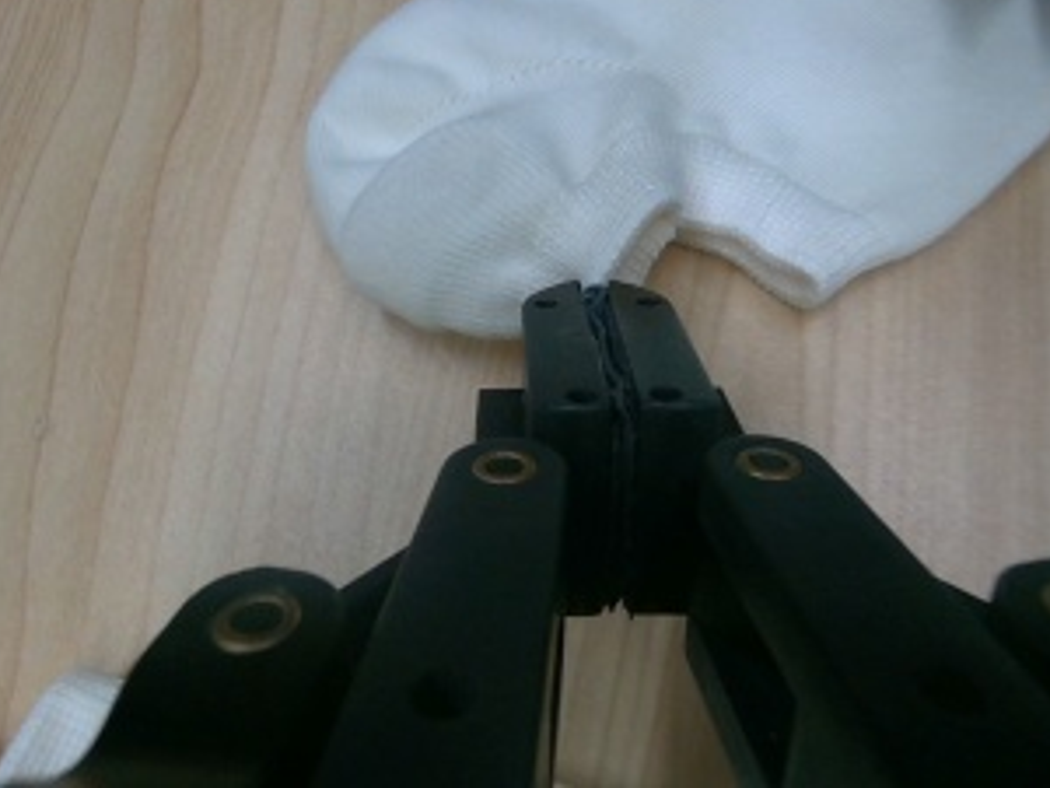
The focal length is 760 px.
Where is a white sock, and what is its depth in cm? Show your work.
Pixel: (792, 96)
Edges: (309, 141), (1041, 141)
Span in pixels = 1041 − 309 = 732 px
Actual span ≈ 10.8 cm
Depth = focal length × actual span ÷ span in pixels = 760 × 10.8 ÷ 732 = 11.2 cm
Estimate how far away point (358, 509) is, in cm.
11.3
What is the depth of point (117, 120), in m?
0.14
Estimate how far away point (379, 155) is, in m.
0.11
